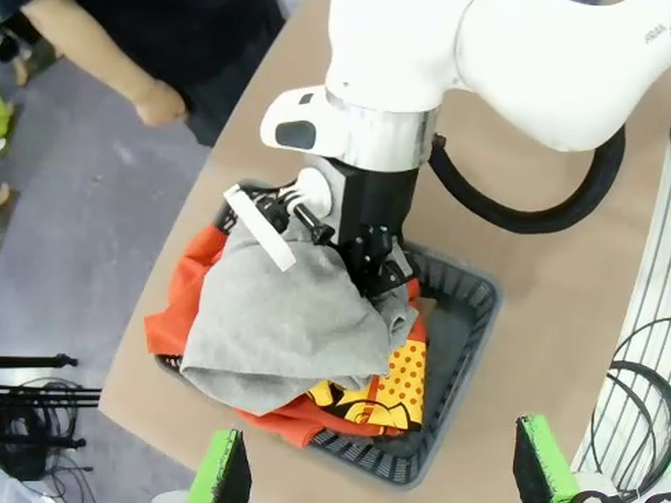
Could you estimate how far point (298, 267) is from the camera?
37.3 cm
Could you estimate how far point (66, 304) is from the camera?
167.3 cm
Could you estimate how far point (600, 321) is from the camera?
53.6 cm
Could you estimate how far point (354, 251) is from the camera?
41.0 cm
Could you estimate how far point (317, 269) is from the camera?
38.1 cm
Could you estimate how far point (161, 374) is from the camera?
61.6 cm
